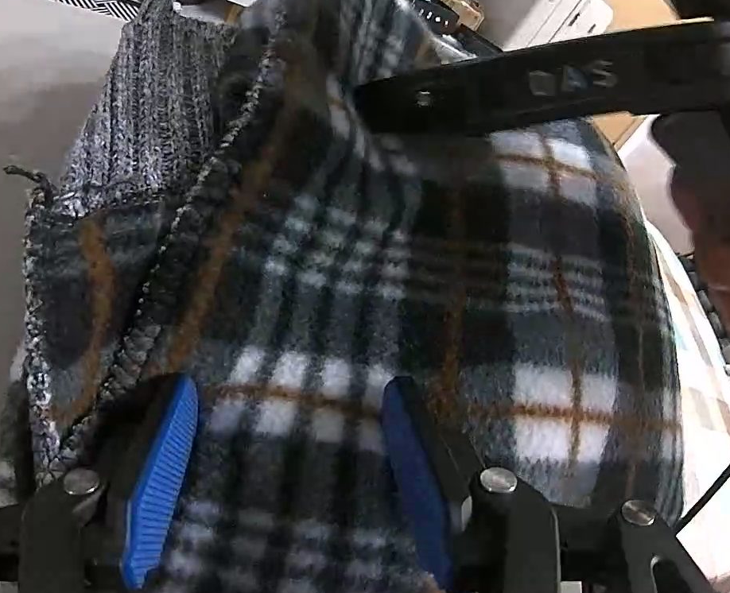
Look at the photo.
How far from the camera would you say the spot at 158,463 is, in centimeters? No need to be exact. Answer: 7
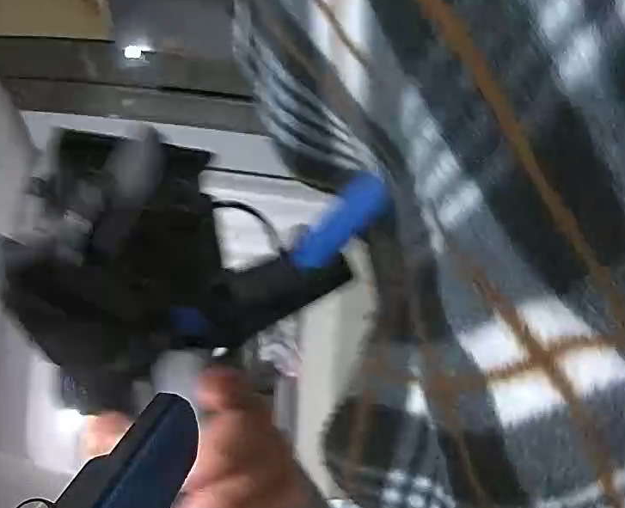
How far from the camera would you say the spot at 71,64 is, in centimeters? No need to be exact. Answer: 255
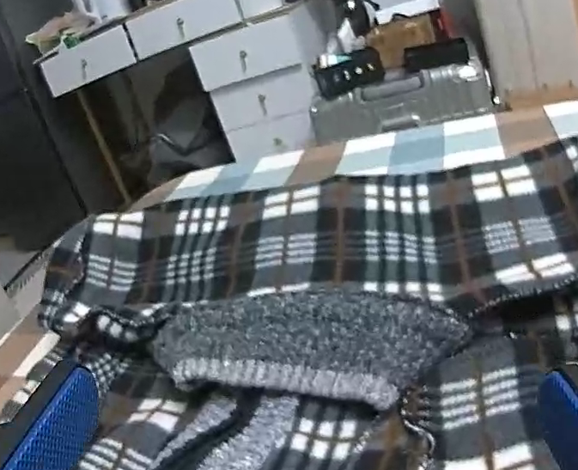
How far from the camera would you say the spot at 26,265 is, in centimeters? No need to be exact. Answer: 197
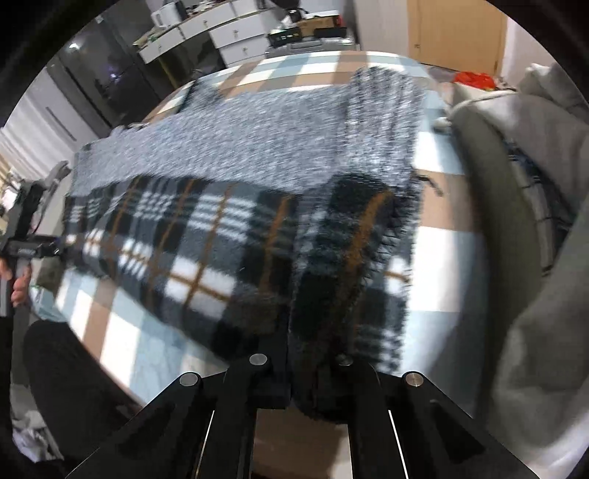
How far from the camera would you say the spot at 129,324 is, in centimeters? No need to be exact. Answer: 16
